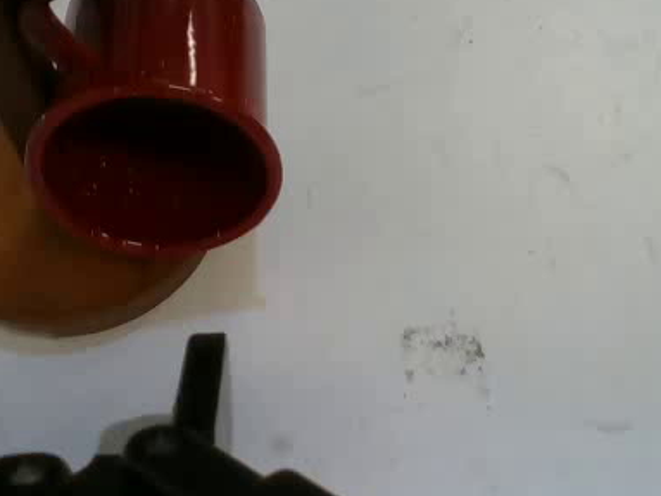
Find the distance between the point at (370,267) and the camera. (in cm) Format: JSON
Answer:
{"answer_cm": 47.3}
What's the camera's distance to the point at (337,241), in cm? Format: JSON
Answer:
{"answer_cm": 48.2}
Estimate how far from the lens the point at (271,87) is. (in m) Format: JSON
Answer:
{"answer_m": 0.535}
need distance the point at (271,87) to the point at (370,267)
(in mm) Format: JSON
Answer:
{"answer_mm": 121}
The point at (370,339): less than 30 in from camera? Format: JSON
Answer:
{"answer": true}
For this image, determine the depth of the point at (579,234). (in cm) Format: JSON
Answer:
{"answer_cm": 47.4}
